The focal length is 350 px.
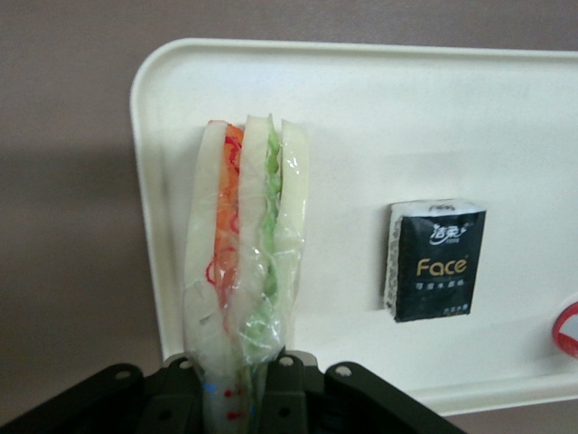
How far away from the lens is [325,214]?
0.739 ft

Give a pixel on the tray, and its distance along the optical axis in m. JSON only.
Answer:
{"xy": [361, 117], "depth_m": 0.210}

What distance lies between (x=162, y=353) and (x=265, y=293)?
162 millimetres

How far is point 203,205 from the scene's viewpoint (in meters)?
0.131

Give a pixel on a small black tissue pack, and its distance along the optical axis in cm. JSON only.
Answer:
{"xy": [433, 259], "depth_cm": 22.4}

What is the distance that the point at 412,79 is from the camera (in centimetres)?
20.7

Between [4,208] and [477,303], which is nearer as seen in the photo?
[4,208]

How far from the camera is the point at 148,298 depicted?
227 millimetres

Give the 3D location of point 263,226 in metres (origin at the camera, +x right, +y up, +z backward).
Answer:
(-0.010, -0.002, -0.124)

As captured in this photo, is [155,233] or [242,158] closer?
[242,158]

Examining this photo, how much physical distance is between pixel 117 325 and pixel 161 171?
10.9 centimetres

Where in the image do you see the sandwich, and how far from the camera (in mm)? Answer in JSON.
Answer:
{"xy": [243, 272], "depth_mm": 117}

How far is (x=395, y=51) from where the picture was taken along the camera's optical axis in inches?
7.79

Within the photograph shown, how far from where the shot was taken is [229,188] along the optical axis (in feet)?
0.432

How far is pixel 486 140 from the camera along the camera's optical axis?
0.226 m

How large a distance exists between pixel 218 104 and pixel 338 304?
0.153m

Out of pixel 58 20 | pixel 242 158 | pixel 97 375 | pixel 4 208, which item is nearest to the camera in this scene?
pixel 97 375

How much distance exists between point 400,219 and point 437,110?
0.231ft

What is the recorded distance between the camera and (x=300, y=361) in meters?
0.120

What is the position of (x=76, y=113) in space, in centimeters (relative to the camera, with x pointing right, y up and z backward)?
(-11.6, 5.8, -18.7)
